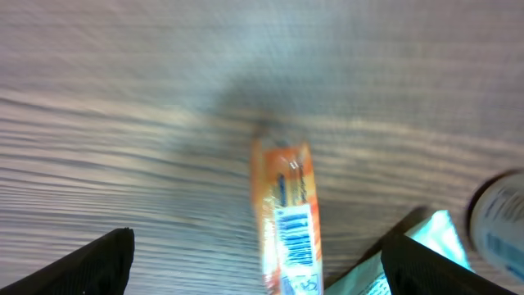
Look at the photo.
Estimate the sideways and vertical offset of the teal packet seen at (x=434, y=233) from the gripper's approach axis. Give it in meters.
0.101 meters to the right, 0.038 meters down
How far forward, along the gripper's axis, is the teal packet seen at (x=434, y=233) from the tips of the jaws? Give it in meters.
0.047 meters
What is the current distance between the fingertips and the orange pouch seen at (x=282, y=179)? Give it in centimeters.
2.9 centimeters
